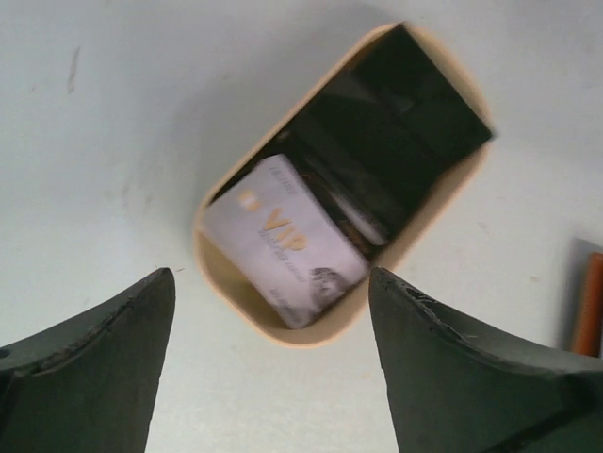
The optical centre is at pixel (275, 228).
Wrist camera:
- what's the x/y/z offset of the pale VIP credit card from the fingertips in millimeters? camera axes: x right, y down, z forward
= (-2, -18, 72)
